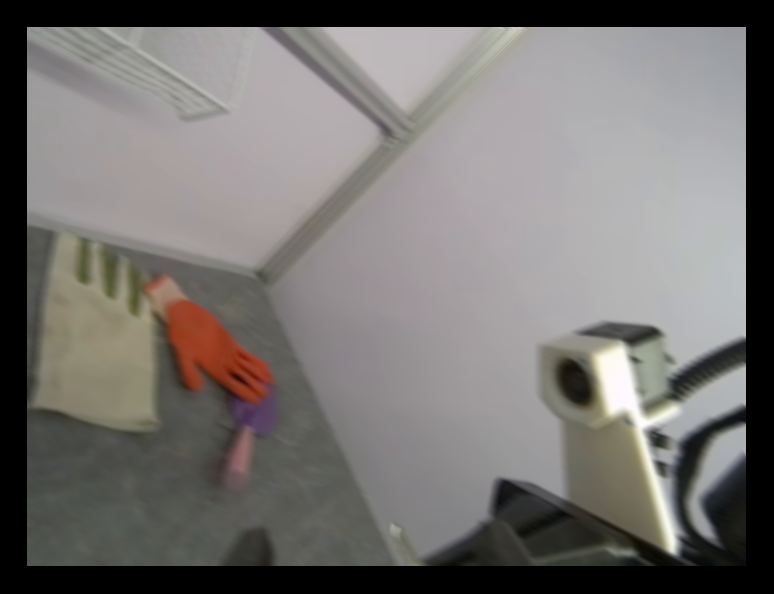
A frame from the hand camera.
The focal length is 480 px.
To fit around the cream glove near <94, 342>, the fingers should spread 5 inches.
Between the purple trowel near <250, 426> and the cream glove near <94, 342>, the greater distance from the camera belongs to the purple trowel.
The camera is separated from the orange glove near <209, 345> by 27 inches.
